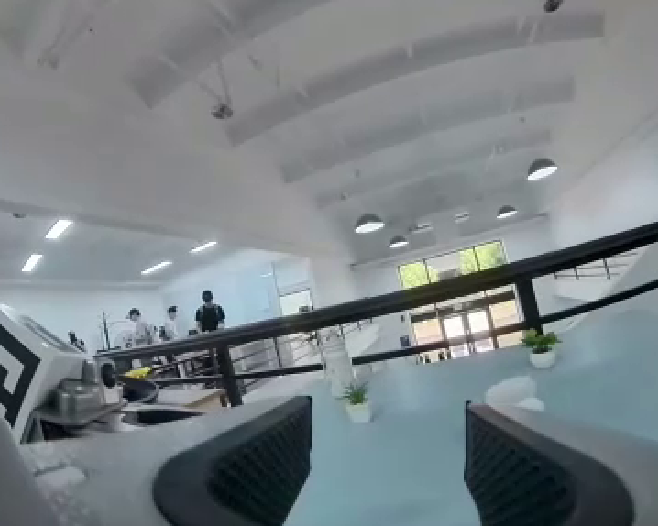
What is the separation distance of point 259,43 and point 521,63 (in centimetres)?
349.2

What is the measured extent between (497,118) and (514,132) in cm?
67.8

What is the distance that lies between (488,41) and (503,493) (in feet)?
14.052

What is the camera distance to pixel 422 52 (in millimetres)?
2885

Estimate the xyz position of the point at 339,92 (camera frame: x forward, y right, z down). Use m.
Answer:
(3.365, 0.081, -2.264)

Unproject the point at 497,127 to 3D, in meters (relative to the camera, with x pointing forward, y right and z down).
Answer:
(4.112, 2.965, -2.509)

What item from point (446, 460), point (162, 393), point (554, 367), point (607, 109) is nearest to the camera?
point (446, 460)

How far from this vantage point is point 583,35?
6.652 feet

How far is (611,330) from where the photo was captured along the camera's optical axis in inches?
20.67

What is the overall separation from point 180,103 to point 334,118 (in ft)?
7.014

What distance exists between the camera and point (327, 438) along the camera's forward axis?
53.4 centimetres

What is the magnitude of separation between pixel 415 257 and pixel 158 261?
19.633ft

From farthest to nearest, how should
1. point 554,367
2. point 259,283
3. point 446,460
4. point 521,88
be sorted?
point 259,283, point 521,88, point 554,367, point 446,460

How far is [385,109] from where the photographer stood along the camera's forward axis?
151.80 inches

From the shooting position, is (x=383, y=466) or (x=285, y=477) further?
(x=383, y=466)

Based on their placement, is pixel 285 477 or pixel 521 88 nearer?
pixel 285 477

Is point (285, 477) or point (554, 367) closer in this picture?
point (285, 477)

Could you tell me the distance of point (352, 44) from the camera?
273.3 cm

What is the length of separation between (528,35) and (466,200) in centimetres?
408.8

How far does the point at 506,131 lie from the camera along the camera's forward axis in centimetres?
418.6

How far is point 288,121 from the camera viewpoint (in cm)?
386.5

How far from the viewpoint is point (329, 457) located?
0.457 m

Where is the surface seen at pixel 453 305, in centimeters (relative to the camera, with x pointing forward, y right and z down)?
(671.6, 324.1, 112.7)
